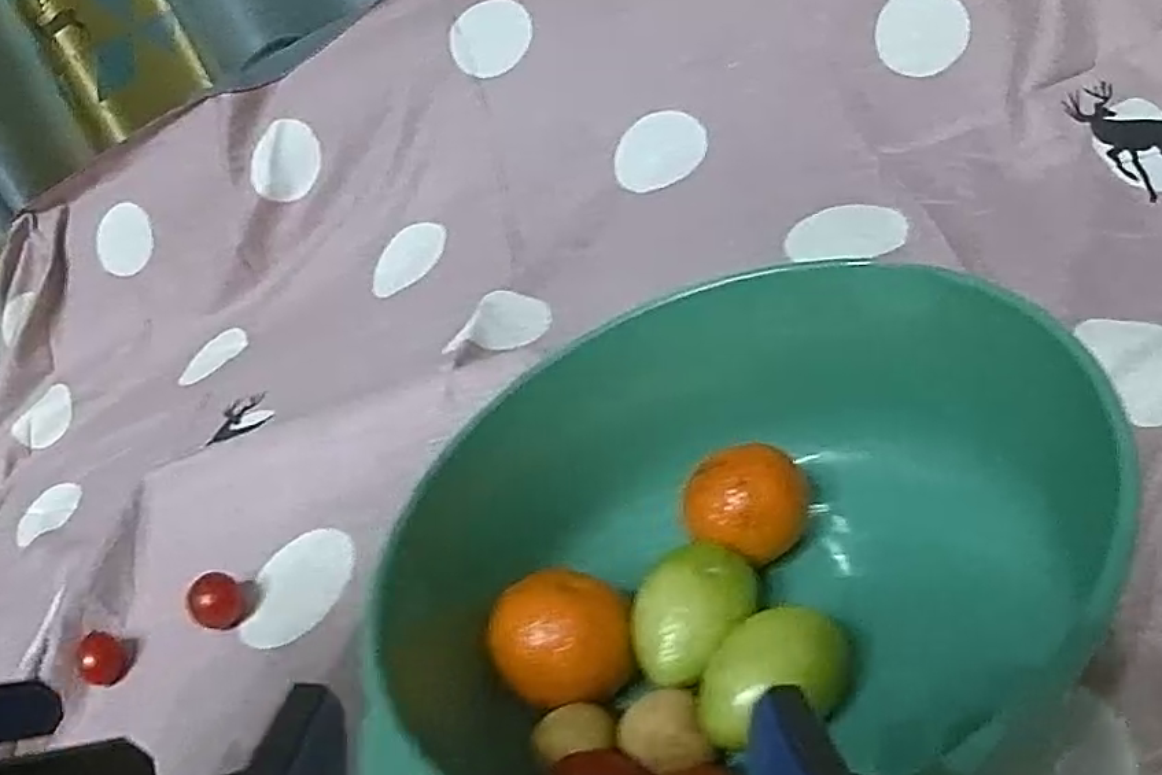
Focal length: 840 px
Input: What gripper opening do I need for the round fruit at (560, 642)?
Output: 4.4 centimeters
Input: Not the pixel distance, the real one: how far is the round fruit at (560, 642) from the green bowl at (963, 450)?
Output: 14.2 centimeters
